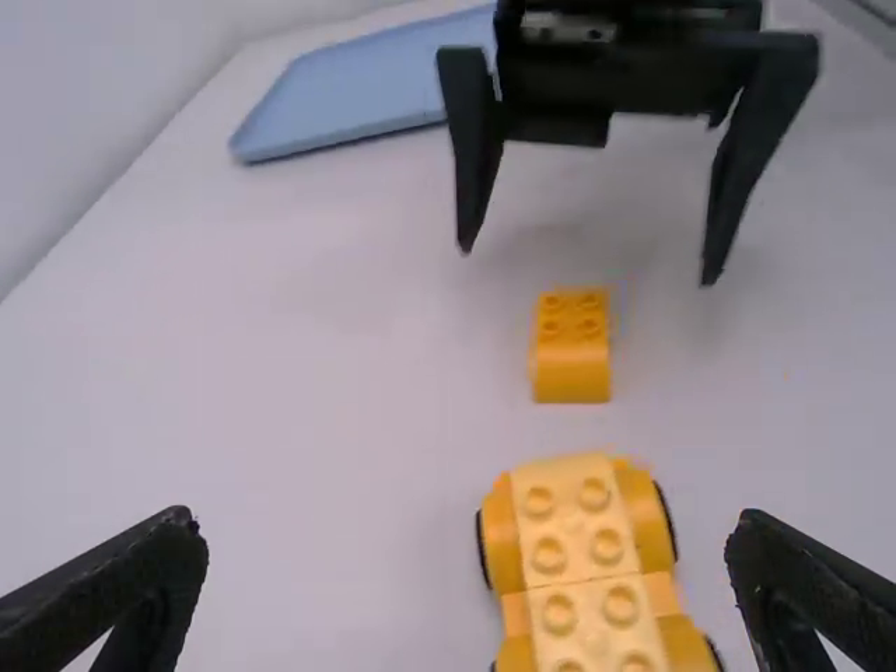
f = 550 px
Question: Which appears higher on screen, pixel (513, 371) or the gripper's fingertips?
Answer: Pixel (513, 371).

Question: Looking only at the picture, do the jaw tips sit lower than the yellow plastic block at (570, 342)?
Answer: Yep.

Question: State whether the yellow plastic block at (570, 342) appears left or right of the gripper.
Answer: right

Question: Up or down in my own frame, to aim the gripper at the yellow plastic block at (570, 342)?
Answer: down

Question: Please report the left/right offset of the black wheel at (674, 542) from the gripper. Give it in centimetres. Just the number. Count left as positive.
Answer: -6.8

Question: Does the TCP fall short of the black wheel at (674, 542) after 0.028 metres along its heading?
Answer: Yep.

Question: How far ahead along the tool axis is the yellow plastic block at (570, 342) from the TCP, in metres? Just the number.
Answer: 0.137

